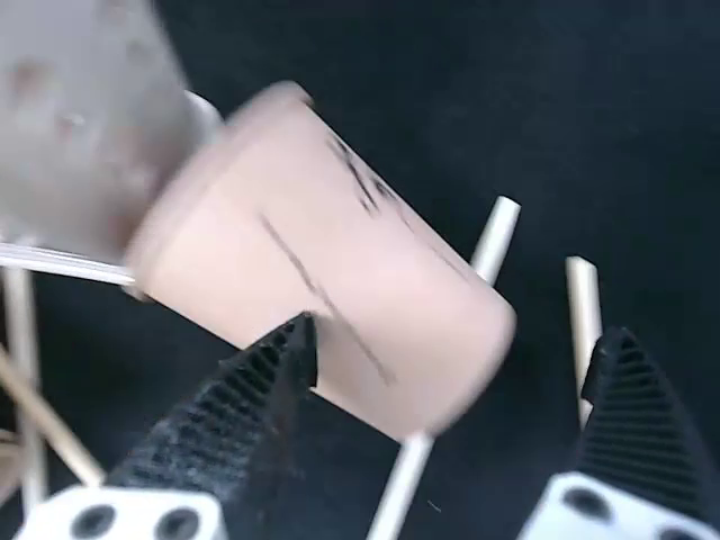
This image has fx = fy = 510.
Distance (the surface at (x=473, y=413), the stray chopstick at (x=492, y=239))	62 mm
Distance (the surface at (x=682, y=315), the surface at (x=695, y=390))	26 mm
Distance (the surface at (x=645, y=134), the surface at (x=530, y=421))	109 mm
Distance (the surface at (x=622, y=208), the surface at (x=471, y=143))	58 mm
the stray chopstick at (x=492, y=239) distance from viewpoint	182 mm
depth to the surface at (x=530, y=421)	178 mm
